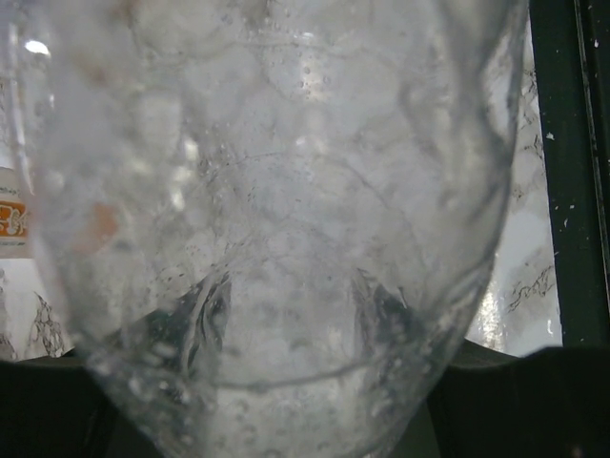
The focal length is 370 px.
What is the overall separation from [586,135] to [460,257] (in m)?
0.121

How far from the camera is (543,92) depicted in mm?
259

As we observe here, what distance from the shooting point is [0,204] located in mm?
220

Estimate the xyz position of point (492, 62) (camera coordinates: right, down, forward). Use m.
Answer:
(0.136, -0.126, 0.273)

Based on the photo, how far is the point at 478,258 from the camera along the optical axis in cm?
25.7

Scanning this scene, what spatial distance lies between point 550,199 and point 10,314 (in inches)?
17.92

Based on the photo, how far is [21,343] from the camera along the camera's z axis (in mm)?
332

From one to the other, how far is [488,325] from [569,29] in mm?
215

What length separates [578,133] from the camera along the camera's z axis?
25.4 cm

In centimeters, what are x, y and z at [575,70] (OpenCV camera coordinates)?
(18.6, -11.3, 25.6)

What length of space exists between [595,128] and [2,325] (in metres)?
0.508

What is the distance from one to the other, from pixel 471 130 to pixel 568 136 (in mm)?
64

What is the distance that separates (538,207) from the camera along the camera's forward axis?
0.836ft

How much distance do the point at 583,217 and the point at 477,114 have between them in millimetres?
101

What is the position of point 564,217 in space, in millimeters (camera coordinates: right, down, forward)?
(176, -11, 253)

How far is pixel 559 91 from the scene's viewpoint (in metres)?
0.257

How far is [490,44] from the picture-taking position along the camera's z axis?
0.895 feet

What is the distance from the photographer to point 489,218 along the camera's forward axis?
0.261 m
